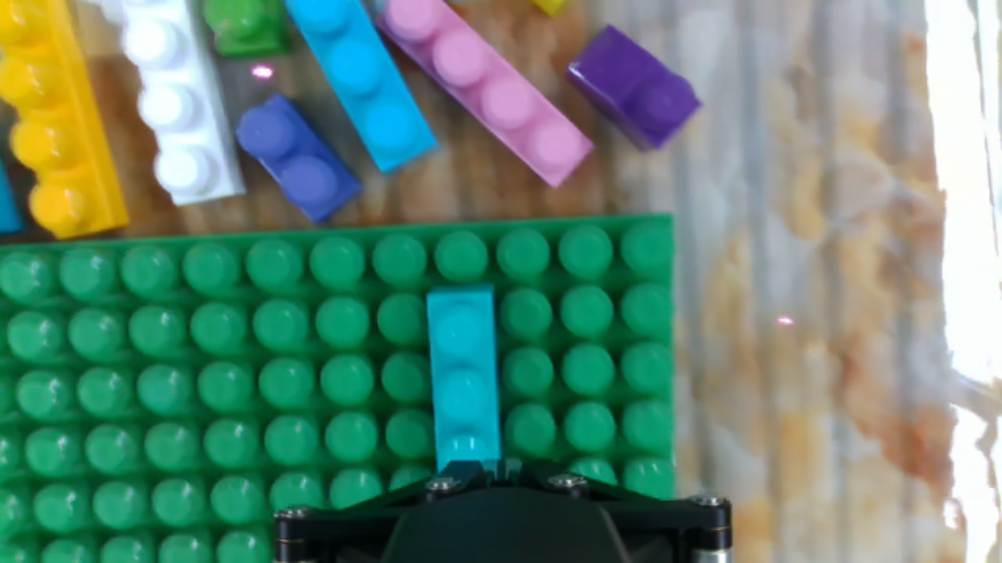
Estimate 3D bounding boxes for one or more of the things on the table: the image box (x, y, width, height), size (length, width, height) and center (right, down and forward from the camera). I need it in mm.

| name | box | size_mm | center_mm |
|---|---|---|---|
| purple toy brick | [567, 25, 134, 125] | [58, 35, 57] | [65, -97, 359] |
| purple toy brick | [236, 95, 126, 127] | [63, 31, 40] | [-104, -64, 373] |

